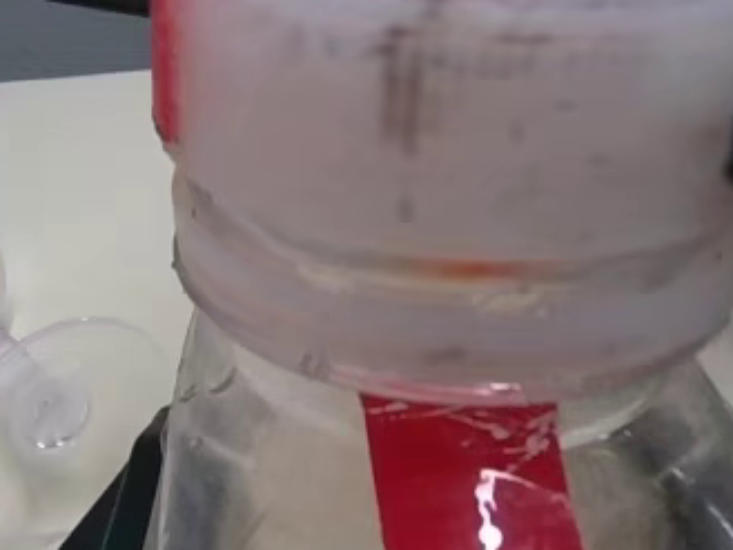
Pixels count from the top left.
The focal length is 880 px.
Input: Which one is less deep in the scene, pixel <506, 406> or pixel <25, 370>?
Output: Pixel <506, 406>.
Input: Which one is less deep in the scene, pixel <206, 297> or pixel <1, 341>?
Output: Pixel <206, 297>.
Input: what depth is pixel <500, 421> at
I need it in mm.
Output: Approximately 58 millimetres.
